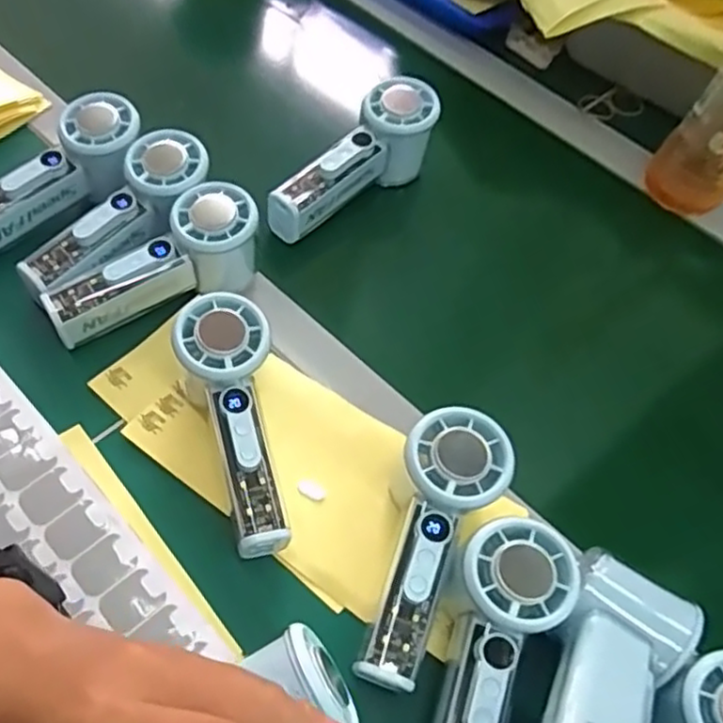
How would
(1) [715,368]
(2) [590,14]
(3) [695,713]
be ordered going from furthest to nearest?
1. (1) [715,368]
2. (2) [590,14]
3. (3) [695,713]

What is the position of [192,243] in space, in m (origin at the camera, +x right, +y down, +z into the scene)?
(-0.114, -0.075, 0.449)

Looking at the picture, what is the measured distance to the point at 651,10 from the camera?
0.606 metres

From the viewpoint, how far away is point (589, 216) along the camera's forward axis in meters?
1.038

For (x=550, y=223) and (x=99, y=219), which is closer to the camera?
(x=99, y=219)

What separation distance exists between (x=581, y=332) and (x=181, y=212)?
31.71 inches

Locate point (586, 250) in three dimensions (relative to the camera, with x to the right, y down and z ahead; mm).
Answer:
(303, -145, 1068)

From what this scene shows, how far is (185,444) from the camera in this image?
417mm

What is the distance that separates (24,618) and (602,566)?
0.293 m

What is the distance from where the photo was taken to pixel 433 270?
1.121 meters

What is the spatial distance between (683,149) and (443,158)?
1.411 ft

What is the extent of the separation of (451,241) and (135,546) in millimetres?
813

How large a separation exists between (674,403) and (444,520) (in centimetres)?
80.5

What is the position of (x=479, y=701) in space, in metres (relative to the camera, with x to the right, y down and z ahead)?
(0.056, 0.168, 0.330)

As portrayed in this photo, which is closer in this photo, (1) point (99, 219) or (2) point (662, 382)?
(1) point (99, 219)

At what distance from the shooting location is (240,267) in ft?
1.610

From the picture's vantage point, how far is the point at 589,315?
3.640ft

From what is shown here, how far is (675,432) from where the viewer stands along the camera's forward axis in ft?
3.514

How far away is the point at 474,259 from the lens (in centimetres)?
110.3

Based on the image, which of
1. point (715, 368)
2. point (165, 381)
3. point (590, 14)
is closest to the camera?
point (165, 381)

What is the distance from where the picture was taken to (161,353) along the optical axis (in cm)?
45.6

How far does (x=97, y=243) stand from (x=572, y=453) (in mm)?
907
